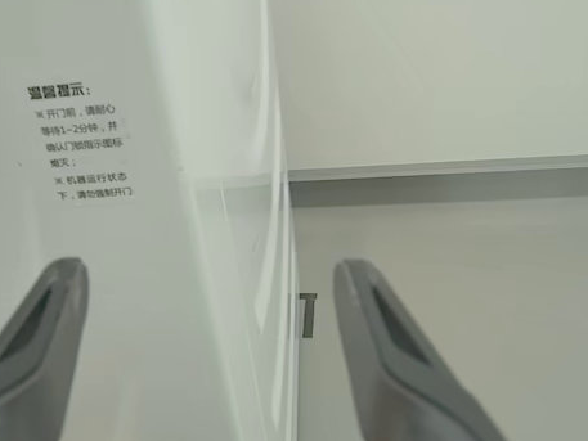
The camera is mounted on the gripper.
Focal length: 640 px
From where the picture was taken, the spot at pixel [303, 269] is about 86.5 cm away.
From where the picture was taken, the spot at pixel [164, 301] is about 24.7 cm away.
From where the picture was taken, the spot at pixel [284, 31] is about 81.5 cm away.
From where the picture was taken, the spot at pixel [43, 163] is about 21.3 cm away.
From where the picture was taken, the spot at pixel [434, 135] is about 88.9 cm away.
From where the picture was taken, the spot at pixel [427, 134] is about 88.9 cm away.
